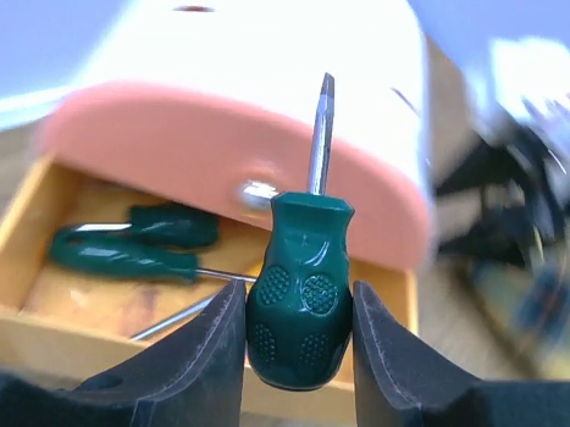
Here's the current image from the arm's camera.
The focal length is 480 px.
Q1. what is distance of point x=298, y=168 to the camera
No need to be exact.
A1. ~23 cm

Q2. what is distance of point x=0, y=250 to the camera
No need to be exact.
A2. ~23 cm

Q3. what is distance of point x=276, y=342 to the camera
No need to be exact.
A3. ~12 cm

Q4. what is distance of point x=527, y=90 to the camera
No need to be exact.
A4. ~21 cm

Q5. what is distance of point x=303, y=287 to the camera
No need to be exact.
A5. ~13 cm

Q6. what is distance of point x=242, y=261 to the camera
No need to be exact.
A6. ~33 cm

